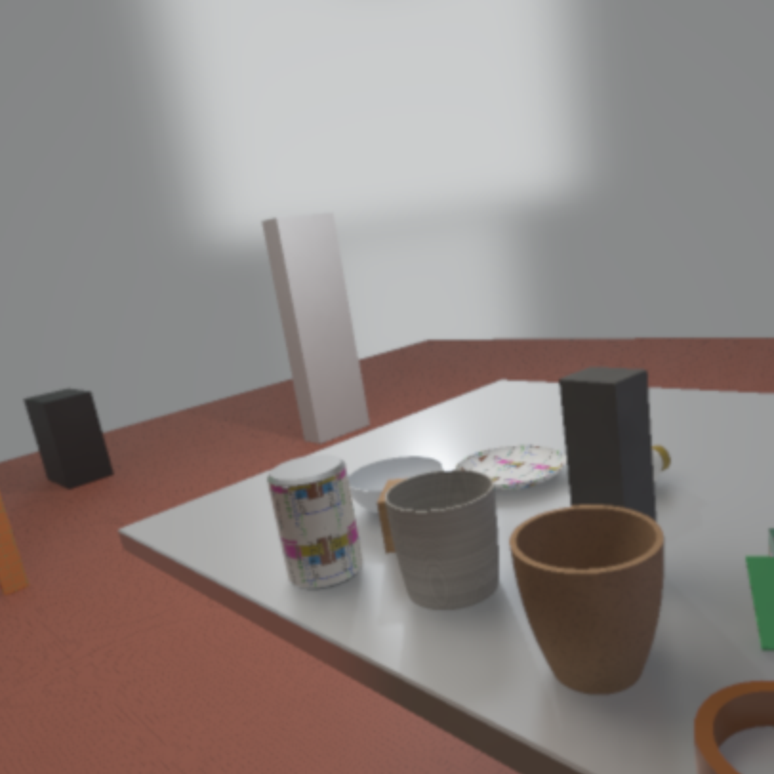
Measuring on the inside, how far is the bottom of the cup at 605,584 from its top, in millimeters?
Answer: 92
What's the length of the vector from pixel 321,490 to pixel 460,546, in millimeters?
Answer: 141
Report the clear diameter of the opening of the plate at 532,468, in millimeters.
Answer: 137
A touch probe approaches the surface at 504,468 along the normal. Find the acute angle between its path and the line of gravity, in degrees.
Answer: 1
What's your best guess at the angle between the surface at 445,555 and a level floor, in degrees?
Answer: 87
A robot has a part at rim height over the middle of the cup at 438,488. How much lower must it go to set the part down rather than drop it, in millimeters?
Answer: 83
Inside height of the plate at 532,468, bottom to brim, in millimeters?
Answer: 12
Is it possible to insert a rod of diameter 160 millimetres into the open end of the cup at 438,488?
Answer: Nope.
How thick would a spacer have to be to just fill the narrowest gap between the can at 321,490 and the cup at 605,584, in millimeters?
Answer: 203
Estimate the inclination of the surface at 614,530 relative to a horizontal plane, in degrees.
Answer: 87
